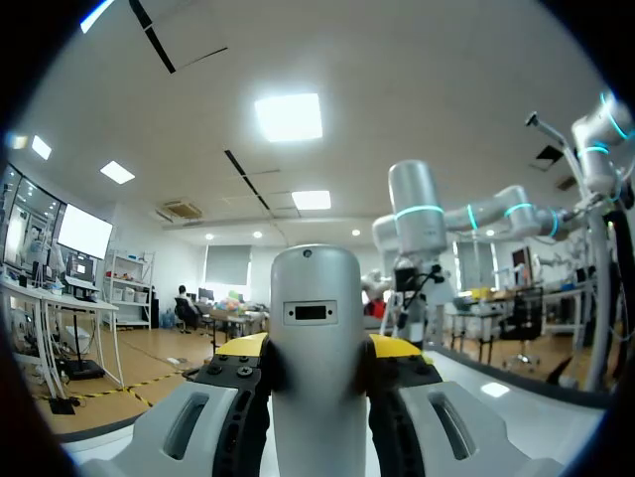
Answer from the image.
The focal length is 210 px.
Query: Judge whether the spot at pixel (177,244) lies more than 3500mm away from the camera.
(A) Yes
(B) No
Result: (A) Yes
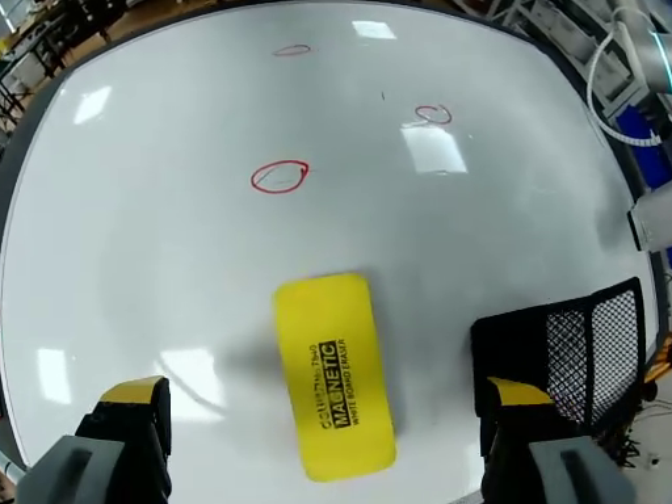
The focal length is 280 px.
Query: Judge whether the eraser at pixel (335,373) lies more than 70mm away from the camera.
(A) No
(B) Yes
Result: (B) Yes
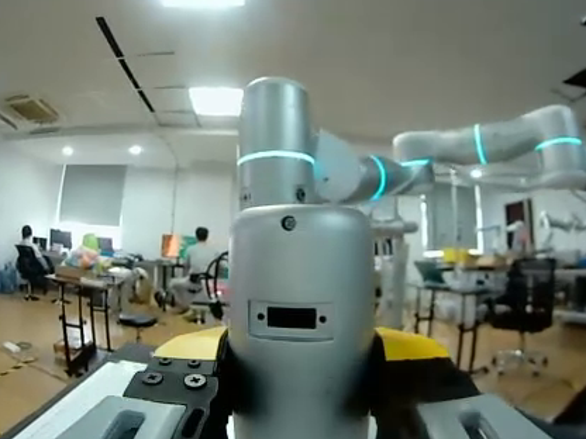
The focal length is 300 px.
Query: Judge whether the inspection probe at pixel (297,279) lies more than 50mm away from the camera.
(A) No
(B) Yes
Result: (B) Yes
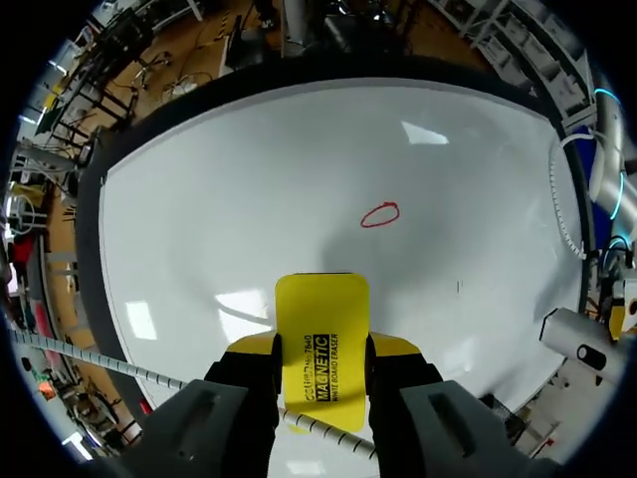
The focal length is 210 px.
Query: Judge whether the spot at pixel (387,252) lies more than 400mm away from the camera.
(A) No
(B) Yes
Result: (A) No
